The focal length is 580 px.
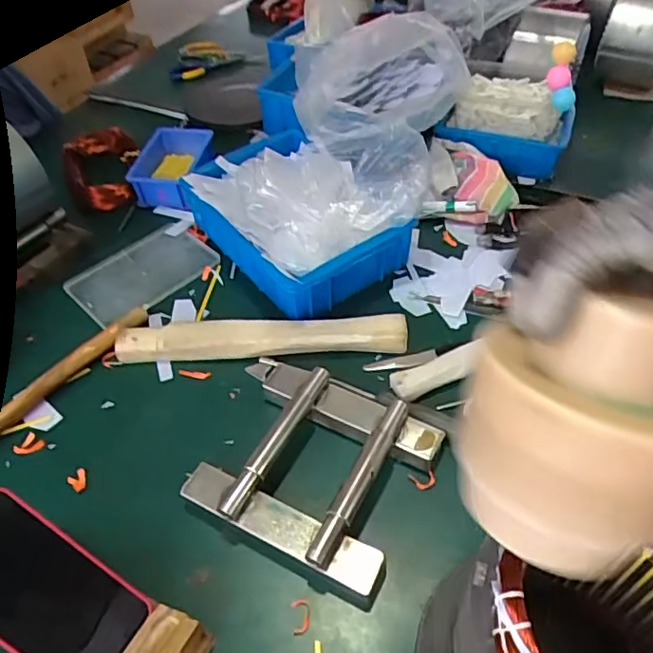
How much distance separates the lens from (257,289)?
0.726 m

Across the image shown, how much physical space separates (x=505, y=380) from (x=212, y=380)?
461 millimetres

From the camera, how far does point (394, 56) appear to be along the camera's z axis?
2.704 ft

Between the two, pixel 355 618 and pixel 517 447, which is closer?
pixel 517 447

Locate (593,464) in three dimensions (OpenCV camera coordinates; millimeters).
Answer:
(106, 55, 227)

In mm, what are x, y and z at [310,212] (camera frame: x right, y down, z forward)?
(-18, -129, 649)

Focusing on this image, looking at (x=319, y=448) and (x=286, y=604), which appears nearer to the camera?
(x=286, y=604)

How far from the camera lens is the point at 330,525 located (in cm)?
49.0

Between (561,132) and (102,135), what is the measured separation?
2.288ft

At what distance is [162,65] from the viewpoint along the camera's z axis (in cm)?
109.8

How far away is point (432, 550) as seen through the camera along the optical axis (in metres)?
0.515

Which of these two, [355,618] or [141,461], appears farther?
[141,461]

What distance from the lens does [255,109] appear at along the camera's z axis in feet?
3.360

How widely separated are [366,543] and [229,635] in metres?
0.137

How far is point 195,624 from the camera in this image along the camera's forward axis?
42.6 centimetres

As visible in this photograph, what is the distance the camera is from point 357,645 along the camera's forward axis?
1.534 ft

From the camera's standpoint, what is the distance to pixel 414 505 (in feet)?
1.779

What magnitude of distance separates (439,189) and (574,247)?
59.6 centimetres

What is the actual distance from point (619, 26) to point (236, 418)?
92.2cm

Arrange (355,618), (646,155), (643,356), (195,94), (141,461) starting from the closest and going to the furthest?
(643,356) < (355,618) < (141,461) < (646,155) < (195,94)

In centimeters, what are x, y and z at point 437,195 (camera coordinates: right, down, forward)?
(15.4, -18.3, 80.1)

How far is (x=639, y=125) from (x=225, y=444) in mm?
846

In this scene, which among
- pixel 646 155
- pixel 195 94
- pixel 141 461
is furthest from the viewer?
pixel 195 94
